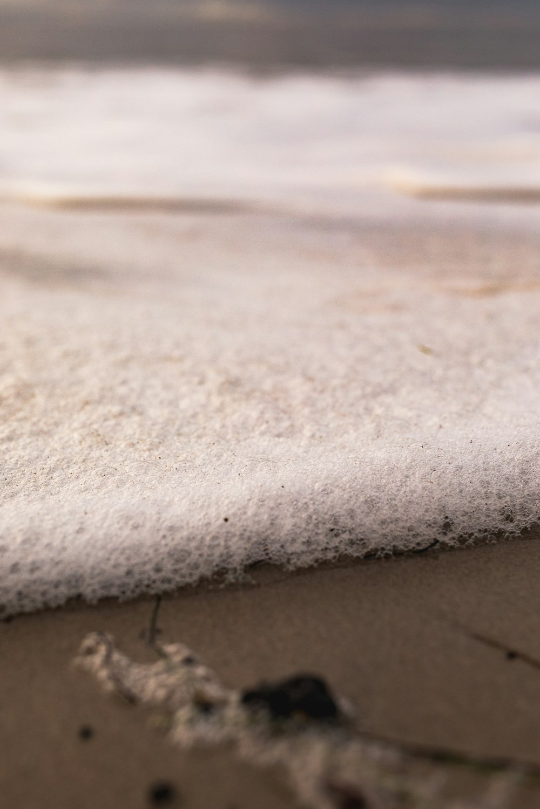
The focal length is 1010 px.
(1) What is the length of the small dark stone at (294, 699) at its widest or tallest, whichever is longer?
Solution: 0.037 meters.
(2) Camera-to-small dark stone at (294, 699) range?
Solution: 0.399 meters.
